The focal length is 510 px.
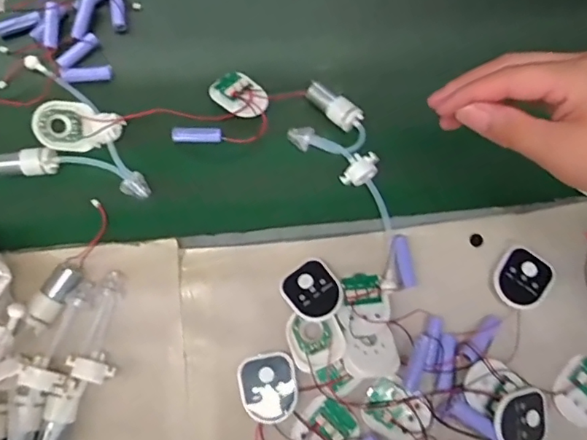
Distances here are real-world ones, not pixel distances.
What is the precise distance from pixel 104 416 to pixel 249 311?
0.155m

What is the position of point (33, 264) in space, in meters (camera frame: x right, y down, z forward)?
(-0.247, 0.042, 0.492)

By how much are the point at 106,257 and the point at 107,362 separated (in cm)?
9.6

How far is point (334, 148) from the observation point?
20.74 inches

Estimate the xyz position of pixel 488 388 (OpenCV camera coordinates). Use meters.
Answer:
(0.171, 0.148, 0.446)

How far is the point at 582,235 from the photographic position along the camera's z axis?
0.500 meters

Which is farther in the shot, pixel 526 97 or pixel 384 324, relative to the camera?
pixel 384 324

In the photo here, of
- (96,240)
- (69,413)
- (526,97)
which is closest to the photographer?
(526,97)

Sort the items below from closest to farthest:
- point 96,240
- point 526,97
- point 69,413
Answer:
1. point 526,97
2. point 69,413
3. point 96,240

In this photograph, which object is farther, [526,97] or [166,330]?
[166,330]

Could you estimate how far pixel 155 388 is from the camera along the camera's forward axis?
465 millimetres

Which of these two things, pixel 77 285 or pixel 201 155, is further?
pixel 201 155

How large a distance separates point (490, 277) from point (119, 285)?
35.1 cm

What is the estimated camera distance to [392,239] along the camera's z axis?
492 mm

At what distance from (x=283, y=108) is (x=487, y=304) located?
0.939 ft

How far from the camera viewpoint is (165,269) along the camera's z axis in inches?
19.13

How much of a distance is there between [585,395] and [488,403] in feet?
0.304

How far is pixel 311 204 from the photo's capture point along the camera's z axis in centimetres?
53.0

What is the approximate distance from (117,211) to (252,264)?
0.154 m

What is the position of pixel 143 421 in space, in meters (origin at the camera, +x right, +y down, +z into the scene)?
(-0.133, 0.179, 0.457)

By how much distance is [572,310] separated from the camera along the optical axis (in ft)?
1.567

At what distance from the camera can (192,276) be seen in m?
0.486

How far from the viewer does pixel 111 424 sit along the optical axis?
45.4 cm
